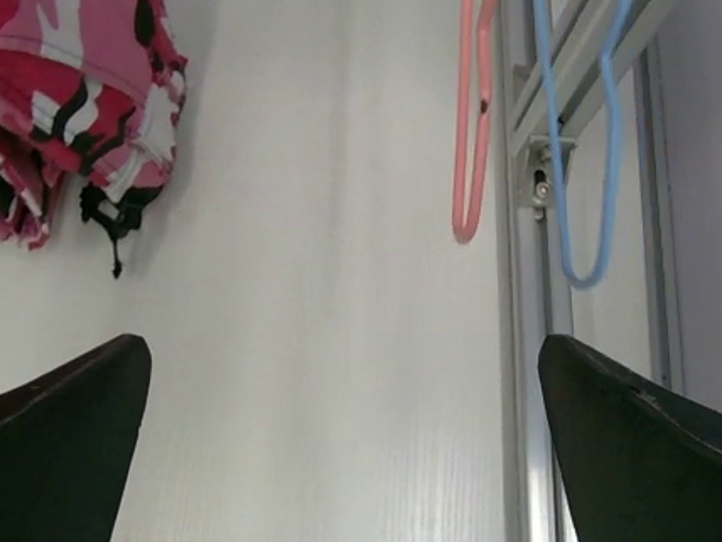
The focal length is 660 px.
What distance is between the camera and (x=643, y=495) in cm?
9.9

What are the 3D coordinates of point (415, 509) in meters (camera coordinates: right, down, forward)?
(0.038, 0.166, 0.464)

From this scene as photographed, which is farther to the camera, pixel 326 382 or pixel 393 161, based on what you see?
pixel 393 161

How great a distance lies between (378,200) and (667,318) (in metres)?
0.25

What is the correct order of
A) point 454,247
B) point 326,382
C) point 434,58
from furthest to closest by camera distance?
point 434,58 > point 454,247 > point 326,382

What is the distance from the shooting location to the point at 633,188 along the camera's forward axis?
0.55 meters

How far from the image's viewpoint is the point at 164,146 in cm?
48.8

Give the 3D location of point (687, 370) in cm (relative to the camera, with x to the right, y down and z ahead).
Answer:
(25.4, 7.7, 51.3)

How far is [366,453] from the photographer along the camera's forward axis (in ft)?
1.55

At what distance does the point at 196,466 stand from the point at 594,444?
0.39 metres

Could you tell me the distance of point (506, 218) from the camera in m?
0.53

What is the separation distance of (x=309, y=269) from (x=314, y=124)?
0.12 m

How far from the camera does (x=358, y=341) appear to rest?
0.49 meters

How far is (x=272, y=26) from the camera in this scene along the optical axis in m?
0.57

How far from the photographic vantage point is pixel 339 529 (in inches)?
18.02

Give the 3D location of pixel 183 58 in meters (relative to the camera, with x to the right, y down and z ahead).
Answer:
(-0.150, -0.179, 0.549)

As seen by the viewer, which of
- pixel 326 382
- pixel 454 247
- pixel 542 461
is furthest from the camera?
pixel 454 247

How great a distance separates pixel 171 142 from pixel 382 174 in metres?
0.17

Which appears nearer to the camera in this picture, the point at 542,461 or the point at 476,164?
the point at 542,461

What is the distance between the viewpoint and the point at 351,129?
1.791 feet

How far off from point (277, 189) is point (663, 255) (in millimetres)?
315

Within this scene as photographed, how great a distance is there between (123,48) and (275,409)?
10.50 inches

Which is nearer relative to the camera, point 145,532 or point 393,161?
point 145,532
